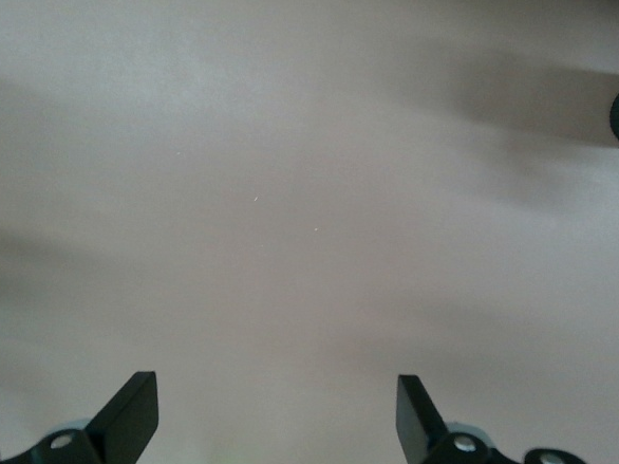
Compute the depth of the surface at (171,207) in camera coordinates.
615 mm.

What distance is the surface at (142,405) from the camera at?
135 mm.

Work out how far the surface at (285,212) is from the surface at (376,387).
311 mm.

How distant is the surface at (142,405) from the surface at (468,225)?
550 mm.

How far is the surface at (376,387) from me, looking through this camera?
645 mm.

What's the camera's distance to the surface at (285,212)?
608 mm.

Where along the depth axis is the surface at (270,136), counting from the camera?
592 mm.

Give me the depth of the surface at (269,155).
596 mm.

